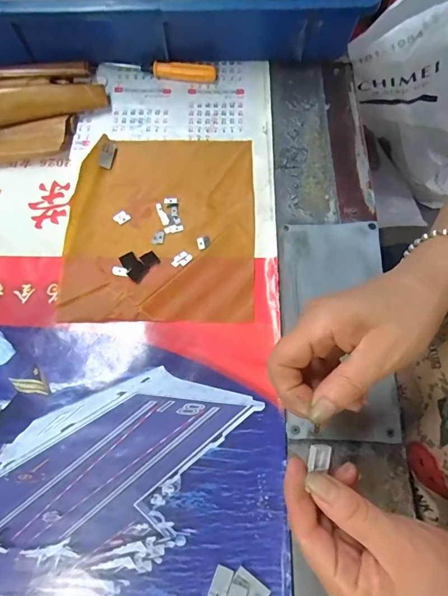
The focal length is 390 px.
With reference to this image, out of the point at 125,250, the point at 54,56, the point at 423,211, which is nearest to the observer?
the point at 125,250

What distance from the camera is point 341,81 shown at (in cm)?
43.9

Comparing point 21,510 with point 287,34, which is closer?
point 21,510

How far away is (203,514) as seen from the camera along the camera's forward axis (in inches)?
12.12

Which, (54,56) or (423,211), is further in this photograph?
(423,211)

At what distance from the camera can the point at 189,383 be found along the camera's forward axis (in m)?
0.338

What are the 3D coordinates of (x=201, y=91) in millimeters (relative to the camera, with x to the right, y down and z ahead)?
(-26, -233, 437)

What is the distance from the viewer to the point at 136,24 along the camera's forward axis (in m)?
0.391

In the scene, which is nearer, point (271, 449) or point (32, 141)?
point (271, 449)

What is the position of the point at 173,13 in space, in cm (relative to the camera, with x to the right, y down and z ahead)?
(-4.9, -27.9, 37.8)

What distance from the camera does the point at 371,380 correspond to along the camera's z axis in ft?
0.714

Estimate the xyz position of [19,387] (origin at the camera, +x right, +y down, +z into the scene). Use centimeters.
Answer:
(-17.7, 7.8, 33.4)

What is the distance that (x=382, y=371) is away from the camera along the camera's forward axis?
218 millimetres

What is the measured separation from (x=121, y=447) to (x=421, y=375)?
253 mm

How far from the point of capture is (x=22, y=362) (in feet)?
1.119

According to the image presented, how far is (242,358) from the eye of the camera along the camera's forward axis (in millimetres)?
343

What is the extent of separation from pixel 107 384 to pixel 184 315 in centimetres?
9.0

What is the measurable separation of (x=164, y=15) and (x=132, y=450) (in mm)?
409

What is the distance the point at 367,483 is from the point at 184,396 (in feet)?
0.551

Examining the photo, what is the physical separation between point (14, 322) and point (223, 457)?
0.726ft

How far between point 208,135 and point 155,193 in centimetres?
9.1

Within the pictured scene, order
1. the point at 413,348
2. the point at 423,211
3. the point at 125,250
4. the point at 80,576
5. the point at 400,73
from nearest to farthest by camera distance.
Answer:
the point at 413,348 → the point at 80,576 → the point at 125,250 → the point at 400,73 → the point at 423,211

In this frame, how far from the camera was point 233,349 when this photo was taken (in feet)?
1.135
